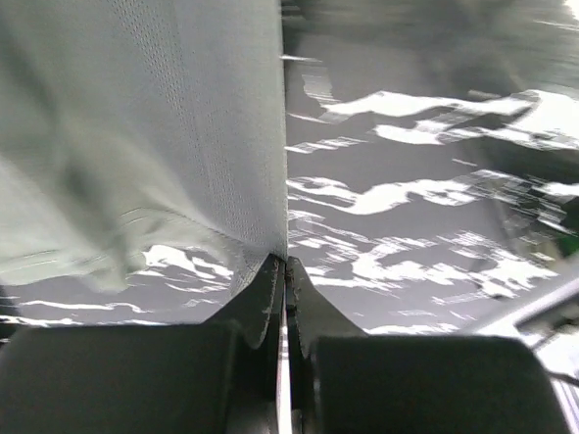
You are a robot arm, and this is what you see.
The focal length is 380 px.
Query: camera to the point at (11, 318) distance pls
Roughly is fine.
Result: around 31 centimeters
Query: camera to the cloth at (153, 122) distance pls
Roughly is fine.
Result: around 15 centimeters
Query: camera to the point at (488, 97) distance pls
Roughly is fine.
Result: around 15 centimeters
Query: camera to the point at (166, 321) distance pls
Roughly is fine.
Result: around 33 centimeters
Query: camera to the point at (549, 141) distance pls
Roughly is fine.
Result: around 17 centimeters
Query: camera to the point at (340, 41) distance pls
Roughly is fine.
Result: around 13 centimeters
